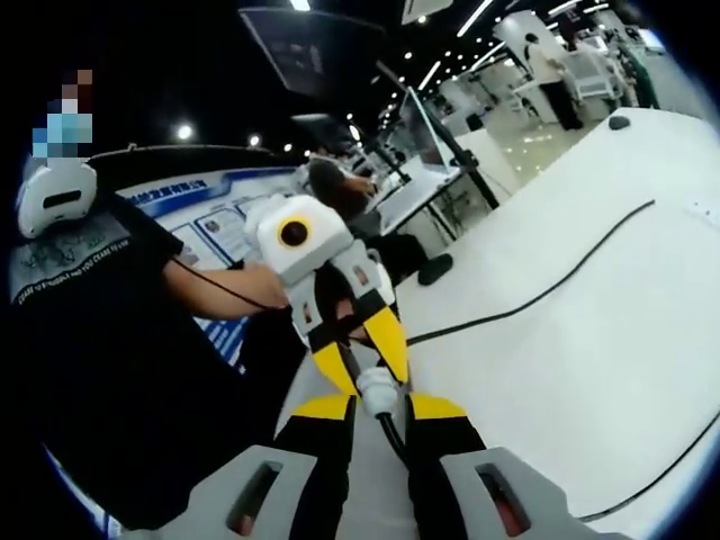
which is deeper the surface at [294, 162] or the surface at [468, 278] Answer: The surface at [294, 162] is further away.
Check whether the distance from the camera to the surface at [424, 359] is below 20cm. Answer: No.
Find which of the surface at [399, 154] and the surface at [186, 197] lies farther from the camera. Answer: It would be the surface at [399, 154].
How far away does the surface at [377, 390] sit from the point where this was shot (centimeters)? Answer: Roughly 11cm.
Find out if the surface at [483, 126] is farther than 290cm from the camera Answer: Yes.
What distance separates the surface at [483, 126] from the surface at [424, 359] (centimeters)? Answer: That's roughly 561cm.
